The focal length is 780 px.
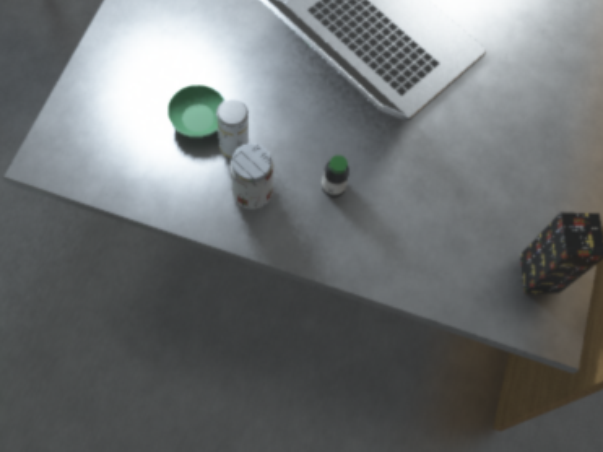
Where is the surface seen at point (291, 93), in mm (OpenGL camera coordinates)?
(-19, 251, -1472)

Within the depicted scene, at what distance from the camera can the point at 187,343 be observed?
1.957 m

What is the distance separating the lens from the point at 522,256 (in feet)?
4.476

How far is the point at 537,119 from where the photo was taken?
1.480m

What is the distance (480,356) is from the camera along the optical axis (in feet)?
6.493

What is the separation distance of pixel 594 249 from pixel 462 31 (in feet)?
1.878

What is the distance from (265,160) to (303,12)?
0.404m

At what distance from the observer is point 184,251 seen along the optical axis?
2.039 metres

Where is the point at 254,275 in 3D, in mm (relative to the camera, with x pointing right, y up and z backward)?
(-120, -125, -2025)

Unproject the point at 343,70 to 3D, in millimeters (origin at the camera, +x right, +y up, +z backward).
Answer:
(69, 256, -1271)

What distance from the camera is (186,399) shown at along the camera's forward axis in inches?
75.26

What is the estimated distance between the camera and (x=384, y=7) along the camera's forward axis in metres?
1.539

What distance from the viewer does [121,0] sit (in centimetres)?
152.5

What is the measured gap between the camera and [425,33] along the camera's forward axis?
152.2 cm
